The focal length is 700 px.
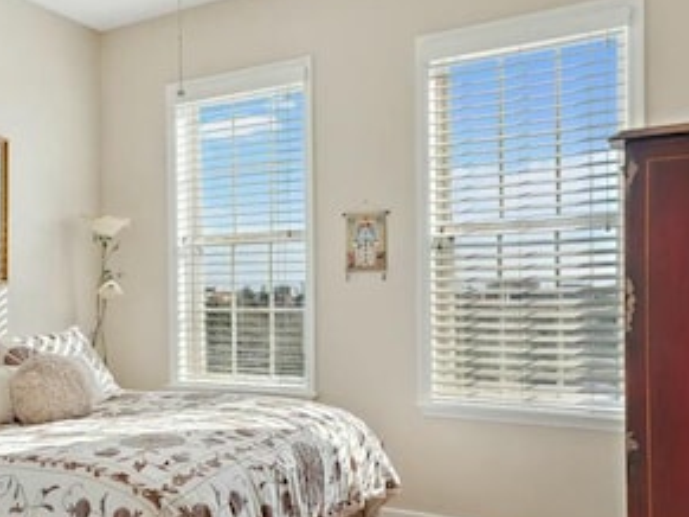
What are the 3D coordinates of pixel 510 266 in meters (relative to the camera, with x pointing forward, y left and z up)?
(3.50, -0.78, -0.05)

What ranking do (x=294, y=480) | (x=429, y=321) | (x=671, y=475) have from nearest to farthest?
1. (x=671, y=475)
2. (x=294, y=480)
3. (x=429, y=321)

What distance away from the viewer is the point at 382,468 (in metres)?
3.16

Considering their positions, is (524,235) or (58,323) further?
(58,323)

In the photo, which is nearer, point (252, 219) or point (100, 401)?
point (100, 401)

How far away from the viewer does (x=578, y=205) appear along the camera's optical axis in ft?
11.1

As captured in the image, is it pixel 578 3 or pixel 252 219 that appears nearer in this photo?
pixel 578 3

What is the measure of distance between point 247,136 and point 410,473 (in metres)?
2.11

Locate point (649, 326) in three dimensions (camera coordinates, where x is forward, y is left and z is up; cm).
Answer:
(159, -65, -15)

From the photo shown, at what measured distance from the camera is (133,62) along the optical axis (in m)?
4.52

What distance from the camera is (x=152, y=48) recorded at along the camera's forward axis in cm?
446

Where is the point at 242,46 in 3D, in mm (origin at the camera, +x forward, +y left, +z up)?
(4168, 616, 1244)

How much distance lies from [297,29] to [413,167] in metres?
1.07

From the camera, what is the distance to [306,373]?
3.91 m

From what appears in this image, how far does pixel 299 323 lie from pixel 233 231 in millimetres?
707

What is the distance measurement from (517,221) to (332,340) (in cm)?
115

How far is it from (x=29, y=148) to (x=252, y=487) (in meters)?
2.82

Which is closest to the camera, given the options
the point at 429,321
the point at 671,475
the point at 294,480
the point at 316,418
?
the point at 671,475

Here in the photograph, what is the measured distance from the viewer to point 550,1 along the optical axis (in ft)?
11.4

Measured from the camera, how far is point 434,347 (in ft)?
11.9

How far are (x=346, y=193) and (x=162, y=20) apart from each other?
174 centimetres

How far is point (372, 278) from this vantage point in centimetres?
378

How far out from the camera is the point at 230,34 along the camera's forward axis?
421cm
